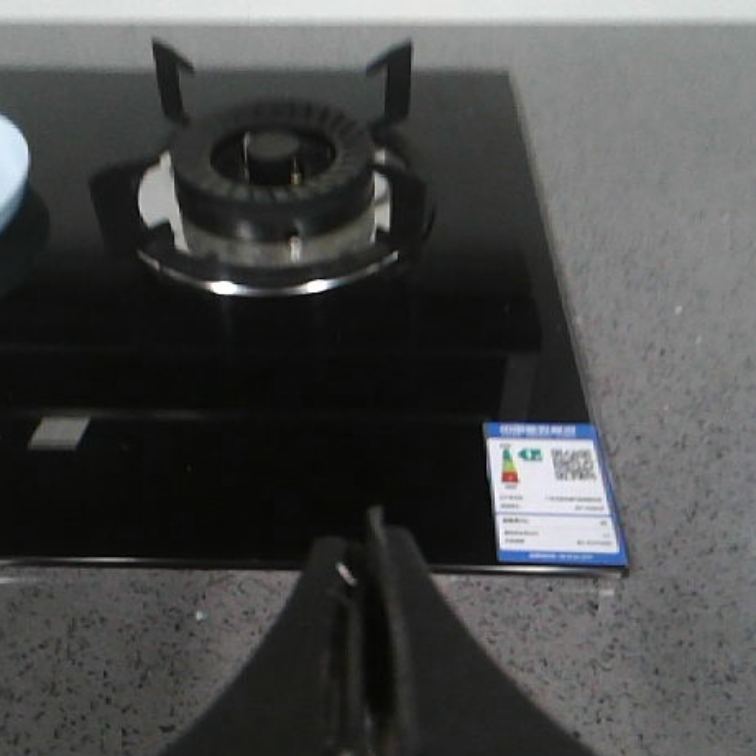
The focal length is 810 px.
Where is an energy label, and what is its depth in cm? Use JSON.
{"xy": [553, 493], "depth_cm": 31.2}
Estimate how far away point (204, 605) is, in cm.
28.8
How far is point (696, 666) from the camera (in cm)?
27.2
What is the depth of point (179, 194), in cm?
42.7
